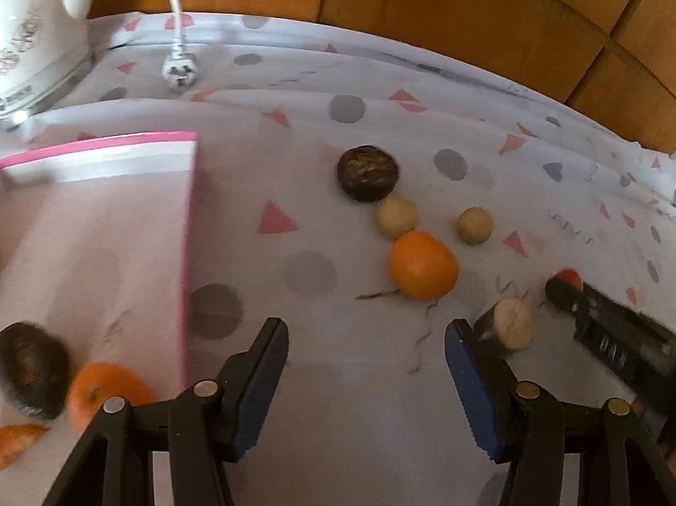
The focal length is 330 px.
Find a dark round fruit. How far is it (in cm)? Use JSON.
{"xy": [366, 171], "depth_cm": 20.9}
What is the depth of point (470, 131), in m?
0.276
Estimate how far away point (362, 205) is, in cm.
21.7
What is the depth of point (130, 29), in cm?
24.9
